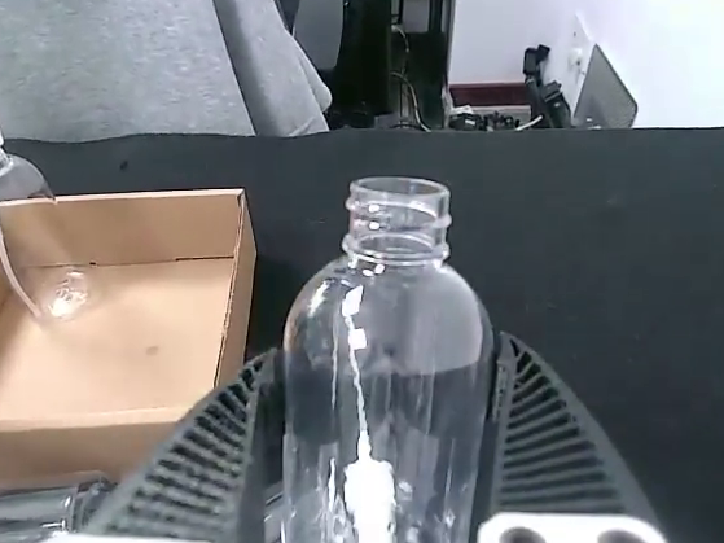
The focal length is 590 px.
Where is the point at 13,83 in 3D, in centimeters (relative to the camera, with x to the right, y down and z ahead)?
(-27.8, -15.0, 47.4)

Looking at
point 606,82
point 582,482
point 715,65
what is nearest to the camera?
point 582,482

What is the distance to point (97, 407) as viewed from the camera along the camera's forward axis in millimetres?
302

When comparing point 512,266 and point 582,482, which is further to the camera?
point 512,266

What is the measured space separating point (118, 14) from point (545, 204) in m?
0.343

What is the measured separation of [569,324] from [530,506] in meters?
0.253

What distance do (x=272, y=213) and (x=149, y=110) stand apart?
168mm

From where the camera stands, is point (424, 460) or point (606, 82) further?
point (606, 82)

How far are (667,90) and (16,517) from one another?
3.520 feet

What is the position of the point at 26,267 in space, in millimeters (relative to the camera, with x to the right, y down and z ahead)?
(-208, -2, 370)

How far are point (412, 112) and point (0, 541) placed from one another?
1284 mm

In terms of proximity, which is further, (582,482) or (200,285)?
(200,285)

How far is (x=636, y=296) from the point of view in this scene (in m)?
0.334

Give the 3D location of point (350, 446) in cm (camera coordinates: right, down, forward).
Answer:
(-0.2, 3.5, 11.7)

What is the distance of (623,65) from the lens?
1.138 m

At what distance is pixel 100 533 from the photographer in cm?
8.3

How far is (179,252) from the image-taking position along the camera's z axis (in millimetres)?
365

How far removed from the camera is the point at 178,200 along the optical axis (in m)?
0.341

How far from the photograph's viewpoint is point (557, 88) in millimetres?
1469

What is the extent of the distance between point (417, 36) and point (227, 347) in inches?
53.60

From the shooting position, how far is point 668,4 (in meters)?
0.967

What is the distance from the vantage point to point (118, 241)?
360 mm

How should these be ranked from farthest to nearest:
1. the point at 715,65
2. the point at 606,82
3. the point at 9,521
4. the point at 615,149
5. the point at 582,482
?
the point at 606,82 → the point at 715,65 → the point at 615,149 → the point at 9,521 → the point at 582,482
